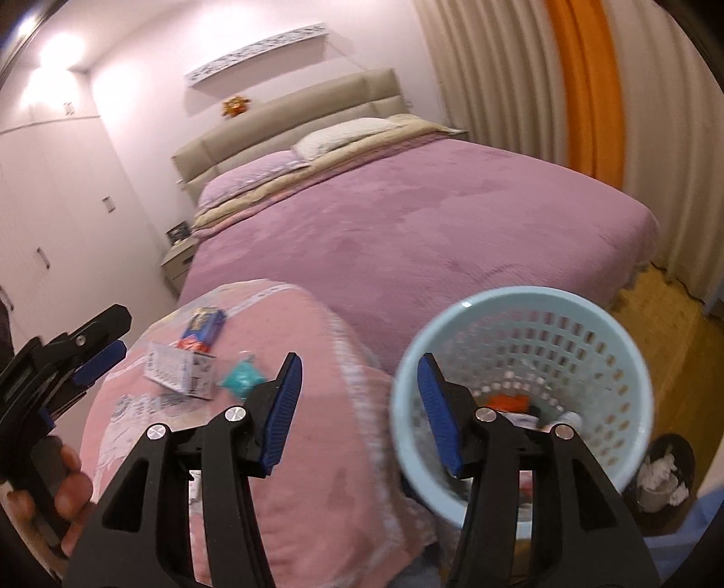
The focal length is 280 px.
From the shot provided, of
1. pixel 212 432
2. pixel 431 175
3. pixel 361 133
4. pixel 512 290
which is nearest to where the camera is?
pixel 212 432

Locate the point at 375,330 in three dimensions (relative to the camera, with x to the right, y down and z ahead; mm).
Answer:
(25, 73, 549)

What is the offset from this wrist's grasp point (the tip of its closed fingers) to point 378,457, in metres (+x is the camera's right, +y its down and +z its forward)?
(0.013, 0.105, 0.082)

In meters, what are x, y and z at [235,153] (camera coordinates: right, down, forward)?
(-0.943, -1.048, 1.735)

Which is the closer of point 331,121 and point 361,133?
point 361,133

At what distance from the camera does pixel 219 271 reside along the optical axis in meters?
1.01

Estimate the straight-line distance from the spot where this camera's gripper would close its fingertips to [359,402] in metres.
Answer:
0.13

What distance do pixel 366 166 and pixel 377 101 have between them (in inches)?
35.88

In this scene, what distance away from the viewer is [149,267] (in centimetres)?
168.7

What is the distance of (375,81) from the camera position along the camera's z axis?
176.8 cm

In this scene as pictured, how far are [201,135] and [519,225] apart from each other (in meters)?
2.17

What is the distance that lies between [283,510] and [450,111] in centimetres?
280.9

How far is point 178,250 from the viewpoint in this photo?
1.84 meters

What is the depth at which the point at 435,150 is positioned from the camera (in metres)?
1.39

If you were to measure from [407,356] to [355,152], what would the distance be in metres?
1.52

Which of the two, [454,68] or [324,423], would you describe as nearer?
[324,423]

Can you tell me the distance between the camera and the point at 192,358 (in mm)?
269

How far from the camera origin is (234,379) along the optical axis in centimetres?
26.3

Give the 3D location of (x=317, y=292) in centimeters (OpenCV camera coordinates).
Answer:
(-11.4, -0.3, 69.8)

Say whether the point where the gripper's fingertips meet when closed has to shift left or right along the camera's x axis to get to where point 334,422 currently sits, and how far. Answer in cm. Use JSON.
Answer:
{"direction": "left", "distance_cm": 2.6}

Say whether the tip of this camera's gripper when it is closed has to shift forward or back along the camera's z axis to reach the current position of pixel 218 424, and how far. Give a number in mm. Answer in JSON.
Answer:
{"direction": "back", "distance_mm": 62}

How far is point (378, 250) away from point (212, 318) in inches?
19.73

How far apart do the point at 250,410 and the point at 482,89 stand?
2317mm

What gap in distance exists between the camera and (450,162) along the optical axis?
1176 mm

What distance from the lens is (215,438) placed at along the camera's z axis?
6.2cm

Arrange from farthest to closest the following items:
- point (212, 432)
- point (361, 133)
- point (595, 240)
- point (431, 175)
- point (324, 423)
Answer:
point (361, 133)
point (431, 175)
point (595, 240)
point (324, 423)
point (212, 432)

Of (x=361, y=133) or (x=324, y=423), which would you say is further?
(x=361, y=133)
